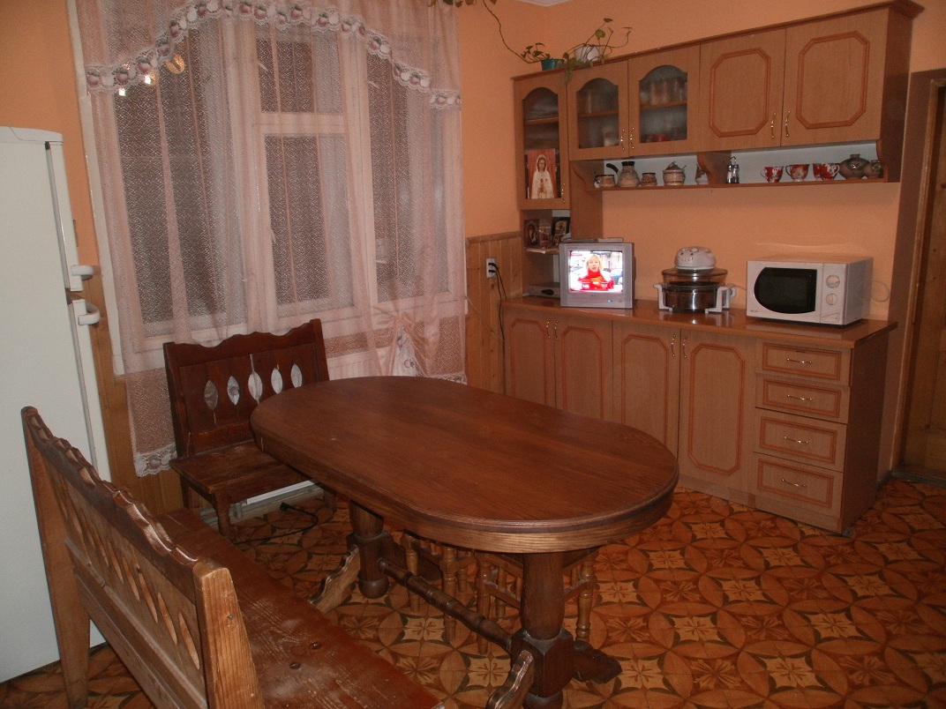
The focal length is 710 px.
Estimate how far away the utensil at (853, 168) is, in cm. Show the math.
Opposite edges: (837, 164), (868, 164)
Real size ≈ 13.3 cm
Size in the image = 868 − 837 = 31 px
Depth = focal length × real size ÷ size in the image = 710 × 13.3 ÷ 31 = 304.6 cm
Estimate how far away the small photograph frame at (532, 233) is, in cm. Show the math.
Opposite edges: (531, 218), (531, 247)
Real size ≈ 17.5 cm
Size in the image = 247 − 218 = 29 px
Depth = focal length × real size ÷ size in the image = 710 × 17.5 ÷ 29 = 428.4 cm
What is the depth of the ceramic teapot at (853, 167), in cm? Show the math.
Opposite edges: (837, 164), (868, 164)
Real size ≈ 13.2 cm
Size in the image = 868 − 837 = 31 px
Depth = focal length × real size ÷ size in the image = 710 × 13.2 ÷ 31 = 302.3 cm
